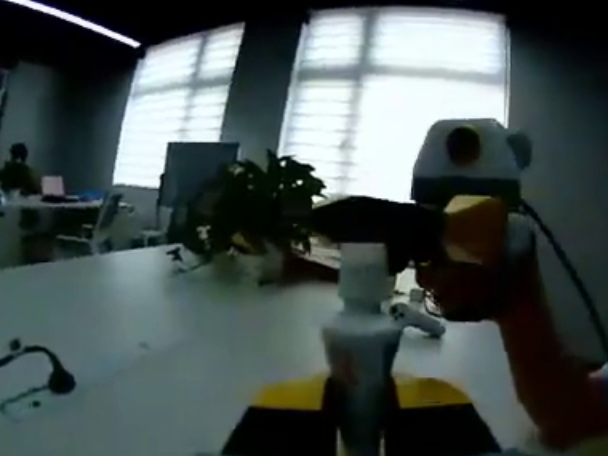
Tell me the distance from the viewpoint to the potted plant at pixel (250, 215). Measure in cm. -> About 87.9cm from the camera.
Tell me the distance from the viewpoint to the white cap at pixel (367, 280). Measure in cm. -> About 10.3cm from the camera.
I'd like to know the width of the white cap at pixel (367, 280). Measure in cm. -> I'd estimate 1.5cm.
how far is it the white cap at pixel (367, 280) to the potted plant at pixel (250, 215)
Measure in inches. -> About 32.4in.
